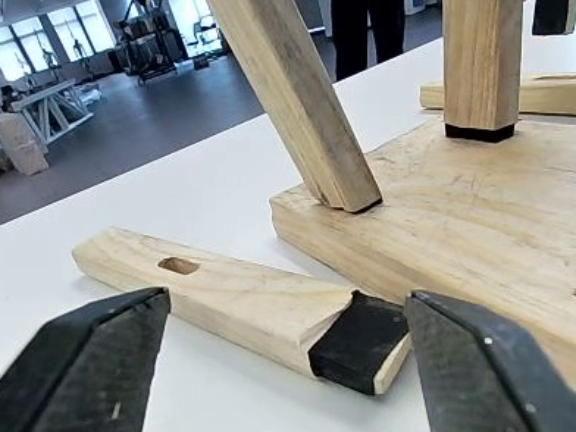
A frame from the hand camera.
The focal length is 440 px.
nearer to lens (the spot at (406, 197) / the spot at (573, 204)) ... spot at (573, 204)
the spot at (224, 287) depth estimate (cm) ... 19.3
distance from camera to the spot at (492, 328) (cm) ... 6.8
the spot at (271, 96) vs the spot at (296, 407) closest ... spot at (296, 407)
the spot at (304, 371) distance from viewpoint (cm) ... 15.4
